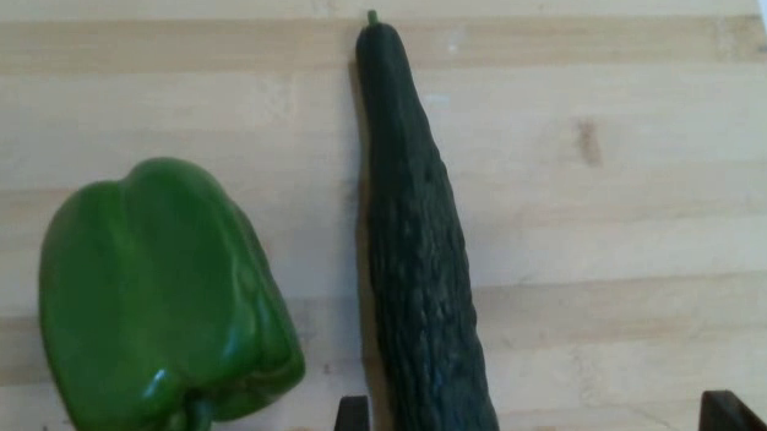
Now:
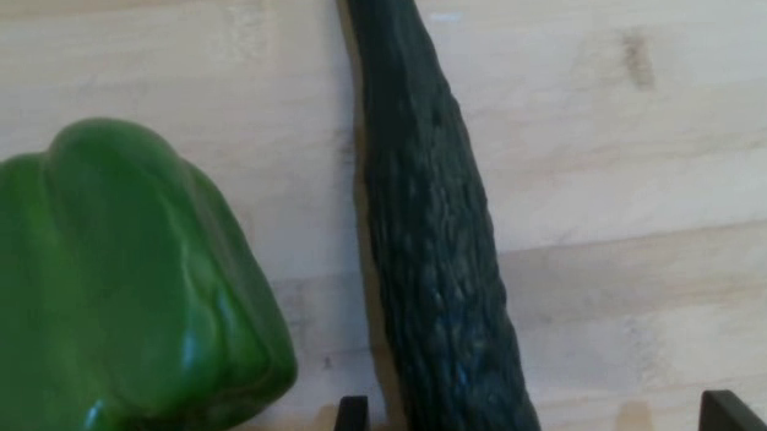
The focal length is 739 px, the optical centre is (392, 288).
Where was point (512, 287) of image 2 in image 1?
[481, 314]
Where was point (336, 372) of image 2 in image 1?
[333, 378]
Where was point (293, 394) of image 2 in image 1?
[296, 395]
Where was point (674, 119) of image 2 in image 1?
[616, 191]
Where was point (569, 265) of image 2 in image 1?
[527, 301]
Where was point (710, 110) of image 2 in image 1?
[645, 186]
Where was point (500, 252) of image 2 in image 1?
[473, 286]
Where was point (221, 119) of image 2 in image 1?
[251, 166]
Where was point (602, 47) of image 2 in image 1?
[561, 130]
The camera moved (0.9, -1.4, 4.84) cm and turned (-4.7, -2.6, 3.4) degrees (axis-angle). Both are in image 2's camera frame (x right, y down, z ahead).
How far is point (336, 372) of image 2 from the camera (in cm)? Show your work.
Match in image 1: (333, 378)
Lens distortion: small
Without the rotation = (333, 378) rotated by (4.7, 2.6, -3.4) degrees = (371, 319)
Disparity in y = 319 - 372 = -53 px
Pixels from centre = 319 - 288 = 31 px
Depth = (focal length * move down - pixels from centre * move ahead) / disparity = (739 * (-1.4) - 31 * 4.84) / (-53) = (-1034.6 - 150.04) / (-53) = -1184.64 / (-53) = 22.4 cm
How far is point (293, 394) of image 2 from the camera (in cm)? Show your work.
Match in image 1: (296, 395)
Lens distortion: small
Without the rotation = (296, 395) rotated by (4.7, 2.6, -3.4) degrees = (335, 338)
Disparity in y = 338 - 394 = -56 px
Pixels from centre = 338 - 288 = 50 px
Depth = (focal length * move down - pixels from centre * move ahead) / disparity = (739 * (-1.4) - 50 * 4.84) / (-56) = (-1034.6 - 242) / (-56) = -1276.6 / (-56) = 22.8 cm
